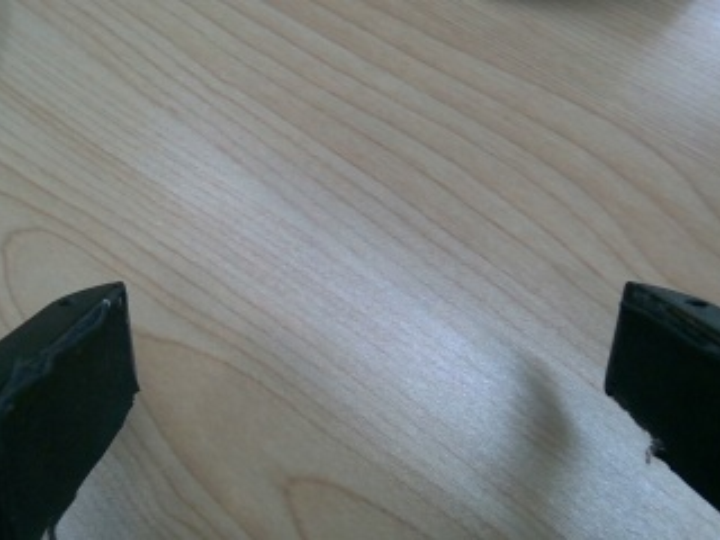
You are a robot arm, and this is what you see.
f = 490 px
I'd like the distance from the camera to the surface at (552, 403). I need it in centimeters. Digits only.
11.4

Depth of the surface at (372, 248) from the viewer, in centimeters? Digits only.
12.8

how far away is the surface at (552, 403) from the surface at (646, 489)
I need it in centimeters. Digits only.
2.4

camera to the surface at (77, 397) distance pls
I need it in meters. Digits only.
0.066

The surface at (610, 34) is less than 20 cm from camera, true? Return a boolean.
True

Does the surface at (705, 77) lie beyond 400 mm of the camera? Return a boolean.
False

